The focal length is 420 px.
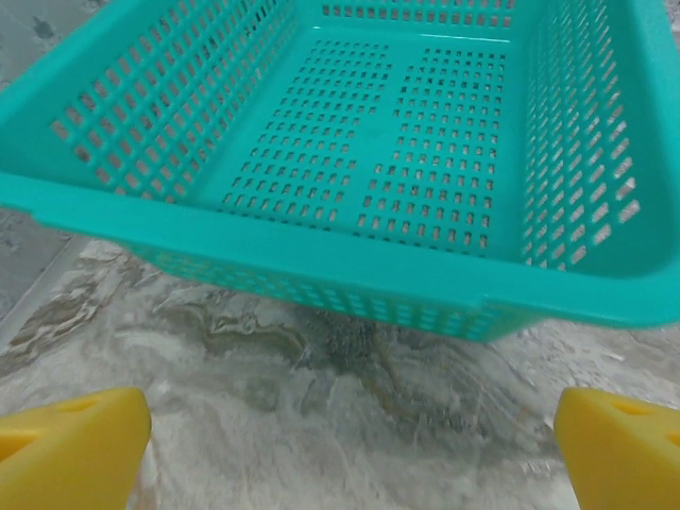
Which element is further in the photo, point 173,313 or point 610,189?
point 173,313

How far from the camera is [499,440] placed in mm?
179

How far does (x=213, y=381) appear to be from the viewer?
0.669 ft

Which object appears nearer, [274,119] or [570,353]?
[570,353]

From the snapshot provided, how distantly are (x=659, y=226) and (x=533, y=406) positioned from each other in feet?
0.34

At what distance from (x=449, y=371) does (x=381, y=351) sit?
34mm

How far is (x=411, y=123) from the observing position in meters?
0.30

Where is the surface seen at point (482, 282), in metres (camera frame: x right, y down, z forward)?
(0.034, 0.007, 0.102)

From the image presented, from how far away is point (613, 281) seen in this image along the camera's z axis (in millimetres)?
101

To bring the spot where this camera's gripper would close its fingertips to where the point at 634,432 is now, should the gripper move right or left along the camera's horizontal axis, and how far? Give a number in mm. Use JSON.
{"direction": "right", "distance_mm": 47}

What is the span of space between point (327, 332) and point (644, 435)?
6.23 inches

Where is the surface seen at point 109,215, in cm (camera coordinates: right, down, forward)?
(-7.3, -1.3, 12.9)

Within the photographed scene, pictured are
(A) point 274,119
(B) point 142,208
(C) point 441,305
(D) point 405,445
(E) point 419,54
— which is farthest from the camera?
(E) point 419,54

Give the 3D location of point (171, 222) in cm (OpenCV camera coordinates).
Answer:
(-5.2, -1.0, 12.4)

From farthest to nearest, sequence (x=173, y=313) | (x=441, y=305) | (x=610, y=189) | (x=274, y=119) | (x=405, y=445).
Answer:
(x=274, y=119)
(x=173, y=313)
(x=405, y=445)
(x=610, y=189)
(x=441, y=305)

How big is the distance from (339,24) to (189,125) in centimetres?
20.4

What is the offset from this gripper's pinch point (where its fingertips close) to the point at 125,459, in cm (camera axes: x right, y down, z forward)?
(-4.7, 0.8, -0.7)

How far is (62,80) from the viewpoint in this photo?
0.602ft

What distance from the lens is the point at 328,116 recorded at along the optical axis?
316mm

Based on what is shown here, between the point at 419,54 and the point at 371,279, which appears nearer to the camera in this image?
the point at 371,279

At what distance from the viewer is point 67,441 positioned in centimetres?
6.9

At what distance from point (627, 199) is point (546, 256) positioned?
0.181 ft

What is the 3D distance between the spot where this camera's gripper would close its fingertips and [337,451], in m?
0.10

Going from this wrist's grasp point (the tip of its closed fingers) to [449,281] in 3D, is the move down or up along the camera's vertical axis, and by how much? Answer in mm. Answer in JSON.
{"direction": "up", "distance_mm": 29}

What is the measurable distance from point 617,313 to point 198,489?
0.567 feet

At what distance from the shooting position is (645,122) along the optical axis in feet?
0.47

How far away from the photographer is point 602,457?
3.04 inches
